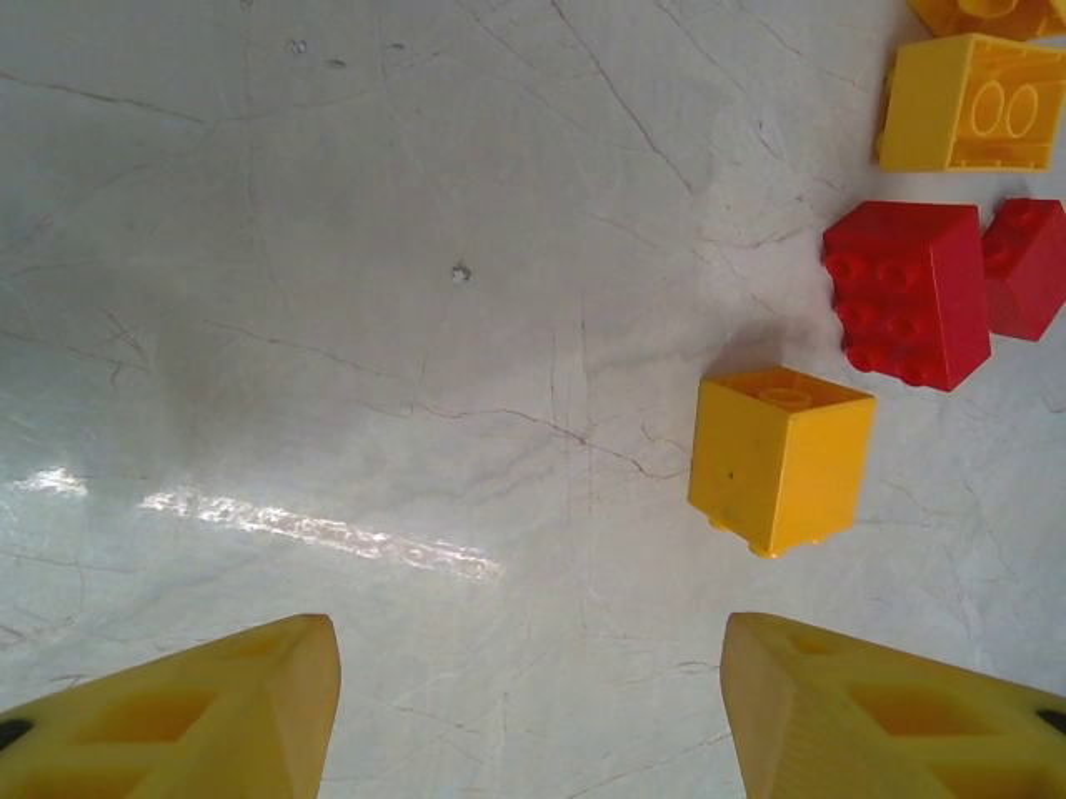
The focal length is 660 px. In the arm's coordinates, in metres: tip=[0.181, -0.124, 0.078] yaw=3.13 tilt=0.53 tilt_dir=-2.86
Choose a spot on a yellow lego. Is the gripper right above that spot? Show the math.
Yellow lego: pixel (783, 433)
Going straight down, the gripper lands at: (386, 485)
Error right in the picture ≈ 0.087 m
Error up in the picture ≈ 0.007 m
Picture right, in the arm's axes = (cos(yaw), sin(yaw)) = (cos(3.13), sin(3.13)) = (-1.000, 0.012)
Picture up, in the arm's axes = (-sin(yaw), cos(yaw)) = (-0.012, -1.000)
Move = error right × picture right + error up × picture up = 0.087 × (-1.000, 0.012) + 0.007 × (-0.012, -1.000) = (-0.087, -0.006) m
Goal = tip + move = (0.181, -0.124) + (-0.087, -0.006) = (0.094, -0.130) m
Distance to move = √((-0.087)² + (-0.006)²) = 0.087 m
Lined up (within 0.02 m)? 0.087 ≥ 0.02, so no
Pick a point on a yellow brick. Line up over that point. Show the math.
Yellow brick: pixel (975, 100)
Going straight down, the gripper lands at: (386, 485)
Error right in the picture ≈ 0.150 m
Error up in the picture ≈ 0.085 m
Picture right, in the arm's axes = (cos(yaw), sin(yaw)) = (cos(3.13), sin(3.13)) = (-1.000, 0.012)
Picture up, in the arm's axes = (-sin(yaw), cos(yaw)) = (-0.012, -1.000)
Move = error right × picture right + error up × picture up = 0.150 × (-1.000, 0.012) + 0.085 × (-0.012, -1.000) = (-0.151, -0.083) m
Goal = tip + move = (0.181, -0.124) + (-0.151, -0.083) = (0.030, -0.207) m
Distance to move = √((-0.151)² + (-0.083)²) = 0.172 m
Lined up before the move (within 0.02 m)? 0.172 ≥ 0.02, so no
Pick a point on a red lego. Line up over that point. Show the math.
Red lego: pixel (901, 258)
Going straight down, the gripper lands at: (386, 485)
Error right in the picture ≈ 0.128 m
Error up in the picture ≈ 0.045 m
Picture right, in the arm's axes = (cos(yaw), sin(yaw)) = (cos(3.13), sin(3.13)) = (-1.000, 0.012)
Picture up, in the arm's axes = (-sin(yaw), cos(yaw)) = (-0.012, -1.000)
Move = error right × picture right + error up × picture up = 0.128 × (-1.000, 0.012) + 0.045 × (-0.012, -1.000) = (-0.129, -0.043) m
Goal = tip + move = (0.181, -0.124) + (-0.129, -0.043) = (0.052, -0.167) m
Distance to move = √((-0.129)² + (-0.043)²) = 0.136 m
Lined up before the move (within 0.02 m)? 0.136 ≥ 0.02, so no
